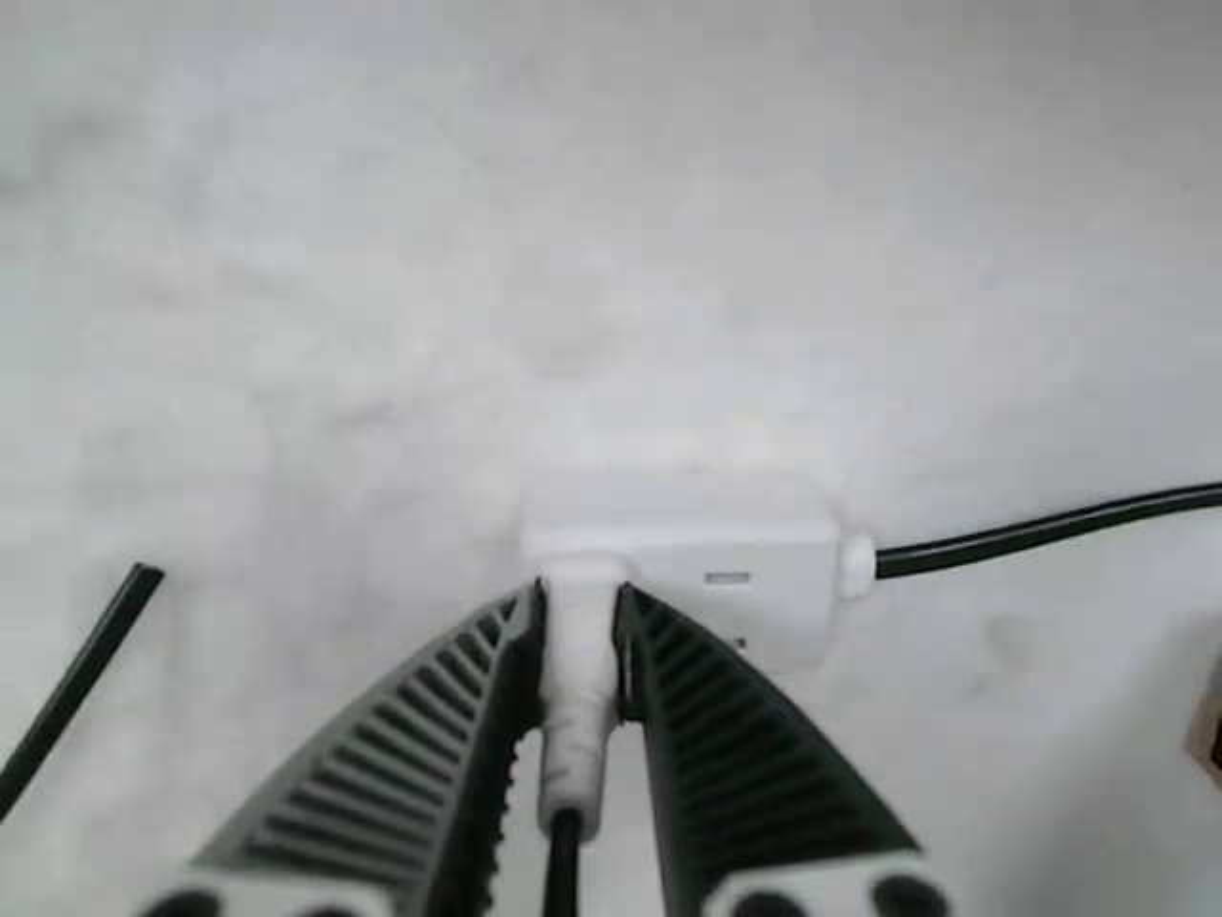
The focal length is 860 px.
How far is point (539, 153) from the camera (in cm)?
12.0
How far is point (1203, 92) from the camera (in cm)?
12.8
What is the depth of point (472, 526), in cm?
14.9
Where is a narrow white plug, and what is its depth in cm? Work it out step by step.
Pixel: (579, 688)
Edges: (542, 696), (616, 697)
Apparent size = √((616 − 542)² + (697 − 696)²) = 74 px
Physical size ≈ 1.0 cm
Distance = focal length × physical size / apparent size = 860 × 1.0 / 74 = 11.6 cm
